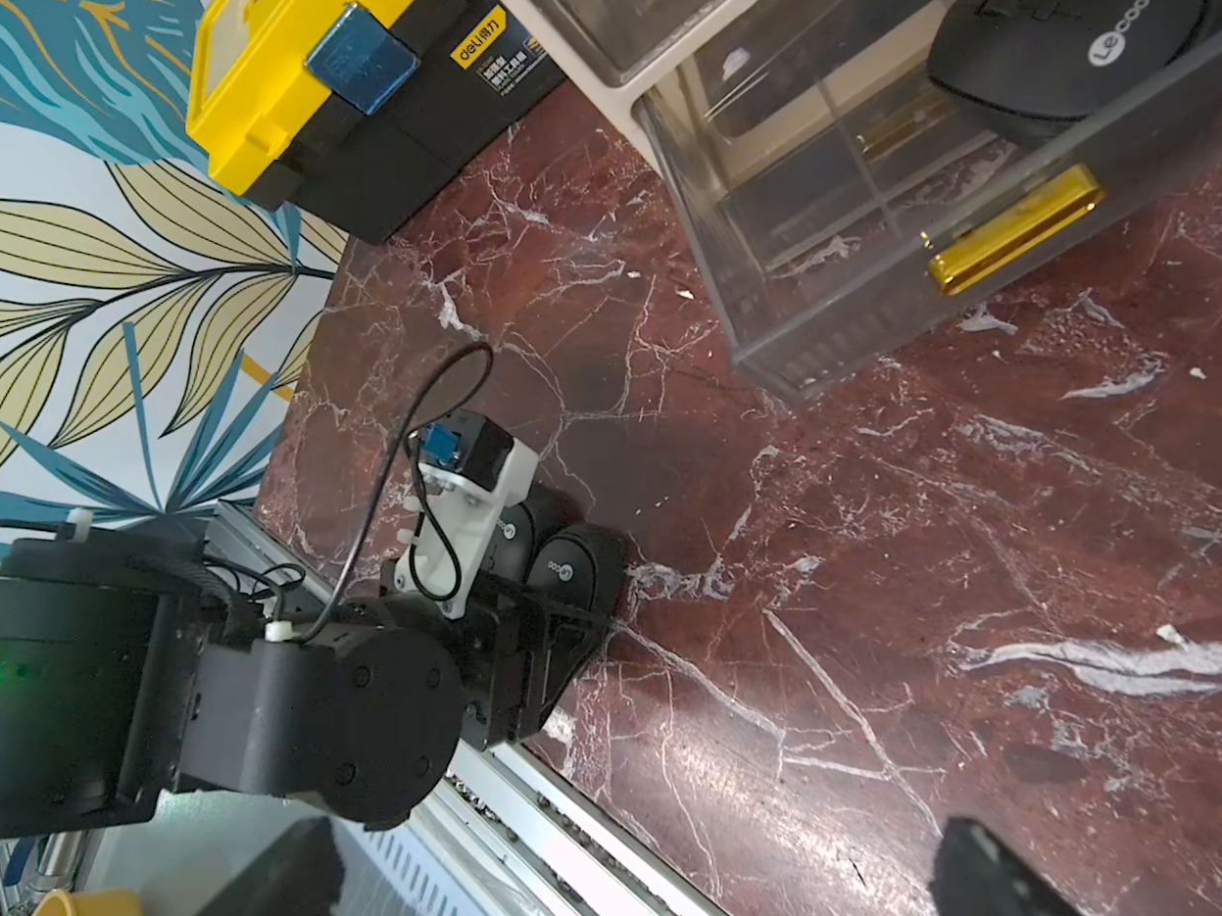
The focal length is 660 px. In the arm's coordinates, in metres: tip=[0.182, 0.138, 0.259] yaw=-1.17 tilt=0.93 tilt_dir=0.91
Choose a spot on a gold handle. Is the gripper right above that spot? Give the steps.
Gold handle: pixel (1067, 197)
Going straight down, the gripper lands at: (941, 756)
Offset right in the picture: about 0.076 m
Offset up in the picture: about 0.154 m
Picture right, in the arm's axes = (cos(yaw), sin(yaw)) = (cos(-1.17), sin(-1.17)) = (0.390, -0.921)
Picture up, in the arm's axes = (-sin(yaw), cos(yaw)) = (0.921, 0.390)
Move = offset right * picture right + offset up * picture up = 0.076 * (0.390, -0.921) + 0.154 * (0.921, 0.390) = (0.171, -0.010) m
Target = tip + move = (0.182, 0.138) + (0.171, -0.010) = (0.353, 0.128) m
Length of the move = sqrt(0.171^2 + (-0.010)^2) = 0.171 m
Lined up (within 0.02 m)? 0.171 >= 0.02, so no
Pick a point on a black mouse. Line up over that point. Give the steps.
Black mouse: pixel (1073, 17)
Going straight down, the gripper lands at: (941, 756)
Offset right in the picture: about 0.089 m
Offset up in the picture: about 0.221 m
Picture right, in the arm's axes = (cos(yaw), sin(yaw)) = (cos(-1.17), sin(-1.17)) = (0.390, -0.921)
Picture up, in the arm's axes = (-sin(yaw), cos(yaw)) = (0.921, 0.390)
Move = offset right * picture right + offset up * picture up = 0.089 * (0.390, -0.921) + 0.221 * (0.921, 0.390) = (0.238, 0.004) m
Target = tip + move = (0.182, 0.138) + (0.238, 0.004) = (0.420, 0.142) m
Length of the move = sqrt(0.238^2 + 0.004^2) = 0.238 m
Lined up before moving (within 0.02 m)? 0.238 >= 0.02, so no
